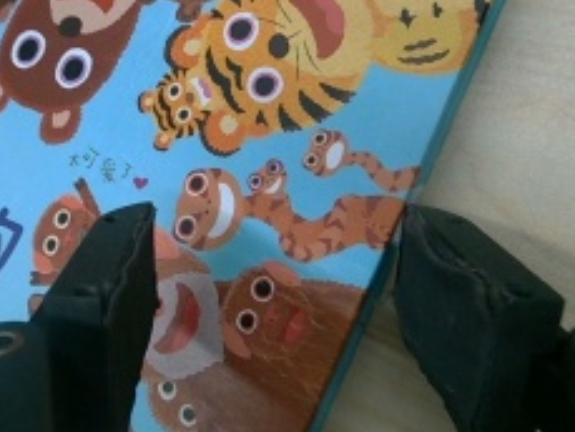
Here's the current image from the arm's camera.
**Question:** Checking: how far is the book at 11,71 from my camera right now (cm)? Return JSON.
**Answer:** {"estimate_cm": 14.2}

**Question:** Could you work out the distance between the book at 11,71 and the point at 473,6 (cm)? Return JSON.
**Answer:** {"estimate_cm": 11.6}

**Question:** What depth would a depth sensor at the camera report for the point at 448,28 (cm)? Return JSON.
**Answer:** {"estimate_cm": 9.8}

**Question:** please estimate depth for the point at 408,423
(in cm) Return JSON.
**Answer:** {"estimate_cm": 11.3}

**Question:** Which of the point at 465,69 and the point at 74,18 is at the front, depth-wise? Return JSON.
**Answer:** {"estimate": "point at 465,69"}

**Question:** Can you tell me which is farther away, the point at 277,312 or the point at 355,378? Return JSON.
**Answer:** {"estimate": "point at 355,378"}

